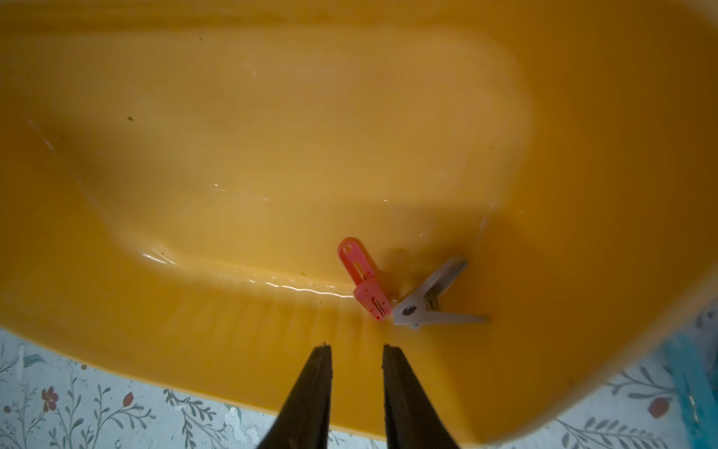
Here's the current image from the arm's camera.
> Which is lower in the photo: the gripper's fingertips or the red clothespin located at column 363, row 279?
the gripper's fingertips
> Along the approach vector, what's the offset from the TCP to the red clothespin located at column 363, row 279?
~54 mm
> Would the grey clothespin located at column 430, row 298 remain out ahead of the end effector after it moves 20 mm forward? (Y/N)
Y
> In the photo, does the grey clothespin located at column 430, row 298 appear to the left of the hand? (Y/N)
N
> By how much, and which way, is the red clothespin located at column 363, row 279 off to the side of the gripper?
3 mm to the right
